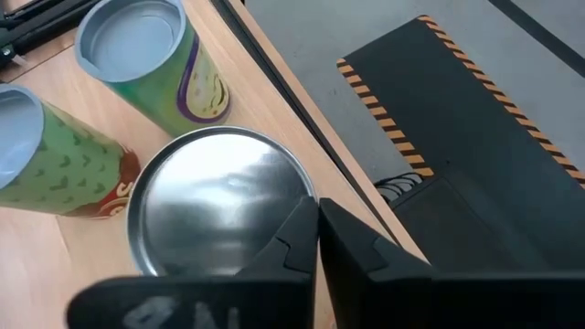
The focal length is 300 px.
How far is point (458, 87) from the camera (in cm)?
125.7
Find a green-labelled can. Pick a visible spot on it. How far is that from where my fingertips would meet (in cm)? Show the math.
Where the fingertips would meet: pixel (320, 213), depth ~ 10.9 cm
Green-labelled can: pixel (141, 53), depth ~ 15.9 cm
Forward = object depth - fingertip depth = 15.9 - 10.9 = 5.0 cm
Right of the fingertips ~ -9.2 cm
Down from the fingertips ~ -7.8 cm
Distance = sqrt(forward**2 + right**2 + down**2) = sqrt(5.0**2 + (-9.2)**2 + (-7.8)**2) = 13.1 cm
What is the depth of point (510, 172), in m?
1.124
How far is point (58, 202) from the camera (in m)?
0.178
